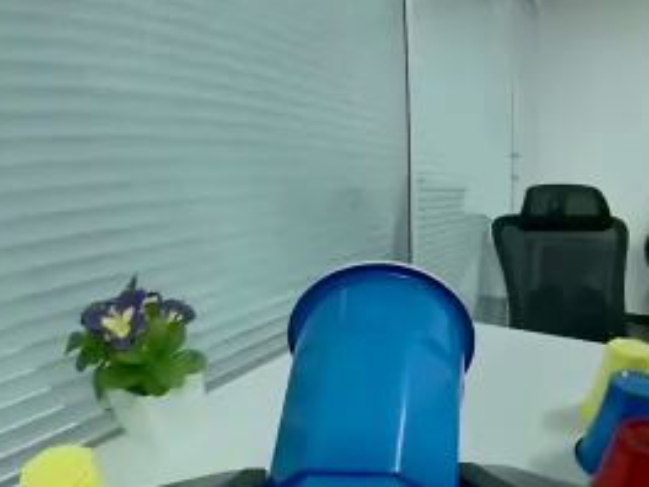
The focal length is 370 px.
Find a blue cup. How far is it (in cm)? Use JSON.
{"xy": [362, 480], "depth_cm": 7.5}
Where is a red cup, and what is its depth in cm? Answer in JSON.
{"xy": [647, 453], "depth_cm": 17.2}
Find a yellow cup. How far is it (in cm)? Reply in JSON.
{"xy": [625, 352], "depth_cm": 30.1}
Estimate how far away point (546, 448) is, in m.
0.29
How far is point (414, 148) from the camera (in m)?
0.77
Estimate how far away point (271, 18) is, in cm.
43.2
